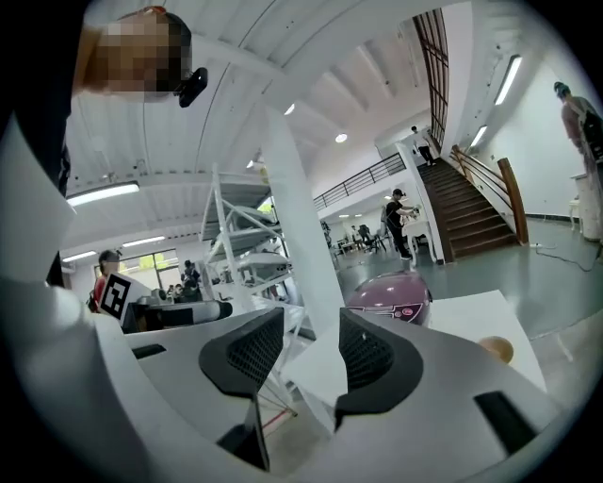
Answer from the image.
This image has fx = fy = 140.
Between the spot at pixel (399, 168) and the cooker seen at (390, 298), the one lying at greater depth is the spot at pixel (399, 168).
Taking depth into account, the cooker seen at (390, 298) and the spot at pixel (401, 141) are 7.95 meters apart.
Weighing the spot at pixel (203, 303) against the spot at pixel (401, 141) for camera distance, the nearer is the spot at pixel (203, 303).
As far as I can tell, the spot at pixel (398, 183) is 5.24 meters from the camera.
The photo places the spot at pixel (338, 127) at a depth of 5.99 meters.
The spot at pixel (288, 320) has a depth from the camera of 1.17 meters.
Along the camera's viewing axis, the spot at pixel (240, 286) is 0.86 meters out.
